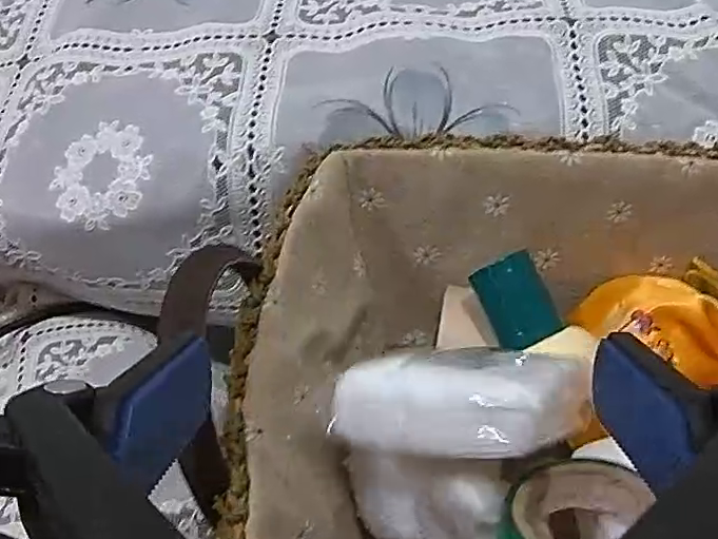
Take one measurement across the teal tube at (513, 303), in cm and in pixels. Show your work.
Actual size ≈ 2.2 cm
Edge pixels: (487, 317), (546, 286)
Size in pixels = √((546 - 487)² + (317 - 286)²) = 67 px
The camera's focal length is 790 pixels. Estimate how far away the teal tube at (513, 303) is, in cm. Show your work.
Distance from the camera = focal length × actual size / size in pixels = 790 × 2.2 / 67 = 25.9 cm
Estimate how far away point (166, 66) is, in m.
0.318
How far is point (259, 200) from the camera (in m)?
0.285
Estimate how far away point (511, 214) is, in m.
0.284
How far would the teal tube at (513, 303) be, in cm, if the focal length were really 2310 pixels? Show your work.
Distance from the camera = focal length × actual size / size in pixels = 2310 × 2.2 / 67 = 75.9 cm
